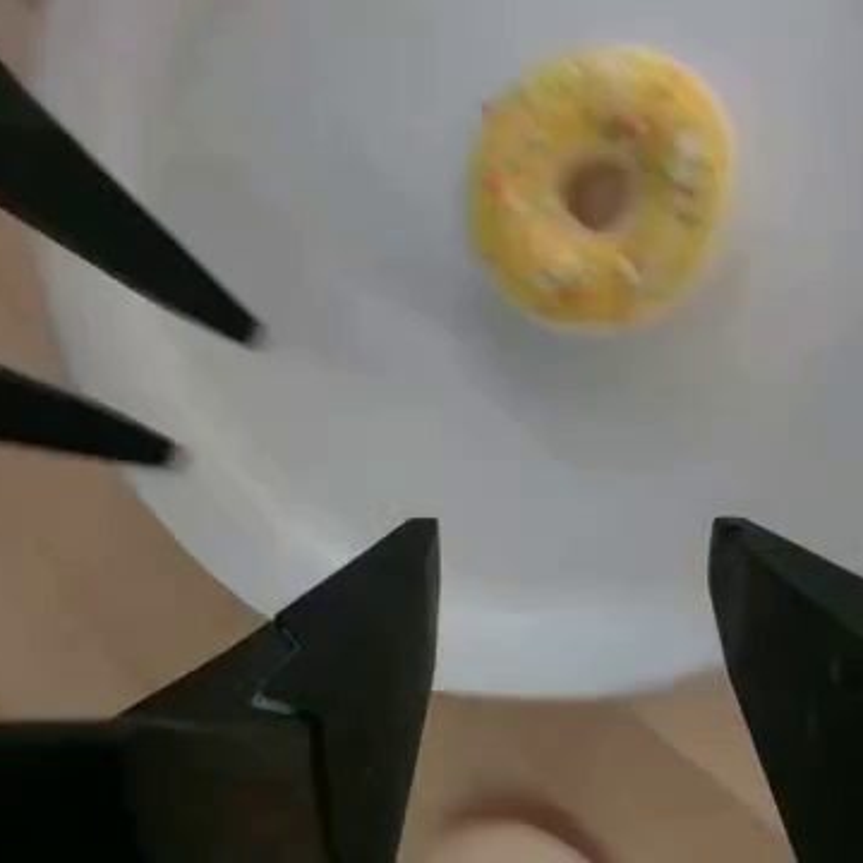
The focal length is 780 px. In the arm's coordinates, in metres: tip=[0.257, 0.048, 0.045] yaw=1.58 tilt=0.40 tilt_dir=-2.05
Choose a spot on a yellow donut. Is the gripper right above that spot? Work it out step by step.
Yellow donut: at (602, 159)
Going straight down, the gripper lands at: (661, 481)
Error right in the image ≈ -0.009 m
Error up in the image ≈ 0.060 m
Image right, in the arm's axes = (cos(yaw), sin(yaw)) = (cos(1.58), sin(1.58)) = (-0.009, 1.000)
Image up, in the arm's axes = (-sin(yaw), cos(yaw)) = (-1.000, -0.009)
Move = error right × image right + error up × image up = -0.009 × (-0.009, 1.000) + 0.060 × (-1.000, -0.009) = (-0.060, -0.010) m
Goal = tip + move = (0.257, 0.048) + (-0.060, -0.010) = (0.197, 0.038) m
Length of the move = √((-0.060)² + (-0.010)²) = 0.061 m
Lined up (within 0.02 m)? 0.061 ≥ 0.02, so no
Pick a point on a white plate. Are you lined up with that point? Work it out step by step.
White plate: at (799, 411)
Going straight down, the gripper lands at: (661, 481)
Error right in the image ≈ 0.025 m
Error up in the image ≈ 0.015 m
Image right, in the arm's axes = (cos(yaw), sin(yaw)) = (cos(1.58), sin(1.58)) = (-0.009, 1.000)
Image up, in the arm's axes = (-sin(yaw), cos(yaw)) = (-1.000, -0.009)
Move = error right × image right + error up × image up = 0.025 × (-0.009, 1.000) + 0.015 × (-1.000, -0.009) = (-0.015, 0.025) m
Goal = tip + move = (0.257, 0.048) + (-0.015, 0.025) = (0.242, 0.073) m
Length of the move = √((-0.015)² + 0.025²) = 0.029 m
Lined up (within 0.02 m)? 0.029 ≥ 0.02, so no
